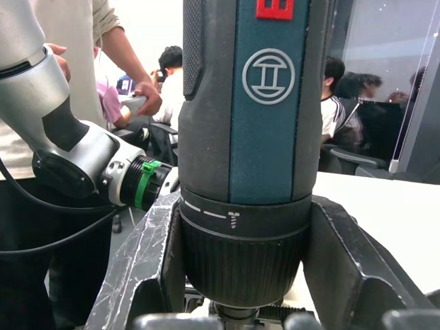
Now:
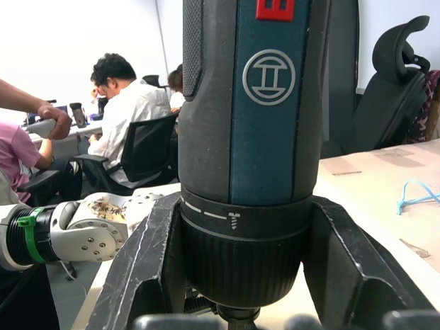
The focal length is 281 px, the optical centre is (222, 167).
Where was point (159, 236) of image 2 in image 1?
on the gripper
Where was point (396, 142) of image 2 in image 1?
out of view
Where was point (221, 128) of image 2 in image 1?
moved
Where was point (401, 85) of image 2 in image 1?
out of view
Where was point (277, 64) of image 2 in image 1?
moved
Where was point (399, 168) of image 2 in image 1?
out of view
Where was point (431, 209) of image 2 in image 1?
out of view
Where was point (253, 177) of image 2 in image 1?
moved
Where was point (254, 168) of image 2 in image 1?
moved
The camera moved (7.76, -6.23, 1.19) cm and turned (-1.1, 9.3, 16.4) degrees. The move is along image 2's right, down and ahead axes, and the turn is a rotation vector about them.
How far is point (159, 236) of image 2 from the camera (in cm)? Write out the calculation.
Match in image 1: it moves with the camera, so can't triangulate
Estimated depth ≈ 6.7 cm
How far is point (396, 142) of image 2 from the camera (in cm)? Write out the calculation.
Match in image 1: out of view, so can't triangulate
Estimated depth ≈ 76.6 cm
